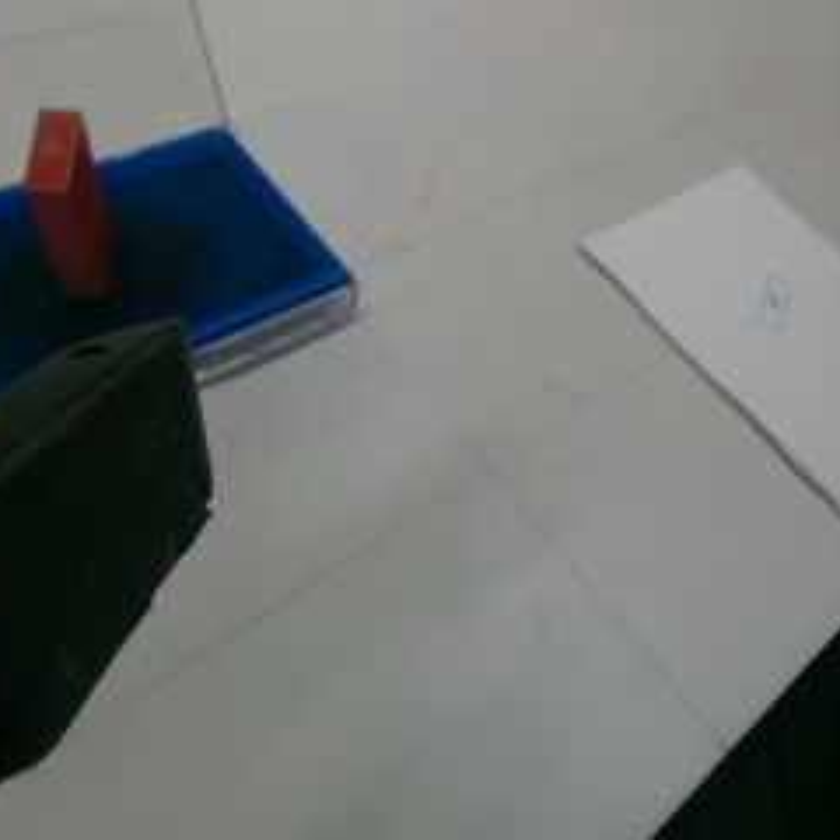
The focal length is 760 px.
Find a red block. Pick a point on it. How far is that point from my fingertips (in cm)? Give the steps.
Where the fingertips would meet: at (562, 387), depth ≈ 10.8 cm
Red block: at (61, 187), depth ≈ 19.3 cm
Ahead = object depth - fingertip depth = 19.3 - 10.8 = 8.5 cm
Right of the fingertips ≈ -12.4 cm
Down from the fingertips ≈ -5.5 cm
Straight-line distance = √(ahead² + right² + down²) = √(8.5² + (-12.4)² + (-5.5)²) = 16.0 cm
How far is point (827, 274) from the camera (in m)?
0.329
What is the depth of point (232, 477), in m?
0.221
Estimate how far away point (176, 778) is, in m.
0.177
